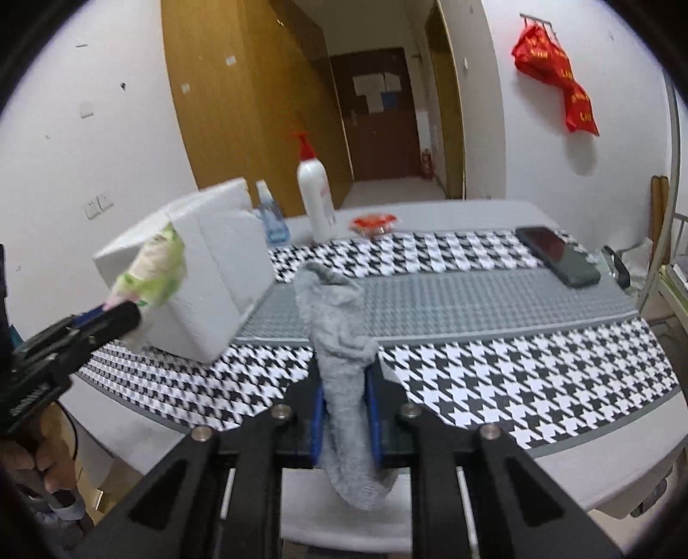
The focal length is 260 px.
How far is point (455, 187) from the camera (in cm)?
253.1
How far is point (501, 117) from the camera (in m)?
0.92
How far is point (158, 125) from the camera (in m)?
1.04
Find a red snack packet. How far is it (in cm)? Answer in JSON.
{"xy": [373, 224], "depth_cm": 44.4}
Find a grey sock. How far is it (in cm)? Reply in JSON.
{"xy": [340, 336], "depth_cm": 9.9}
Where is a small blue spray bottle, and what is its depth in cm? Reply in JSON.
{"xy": [269, 215], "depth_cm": 48.2}
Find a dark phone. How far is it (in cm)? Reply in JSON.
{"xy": [557, 256], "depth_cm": 29.2}
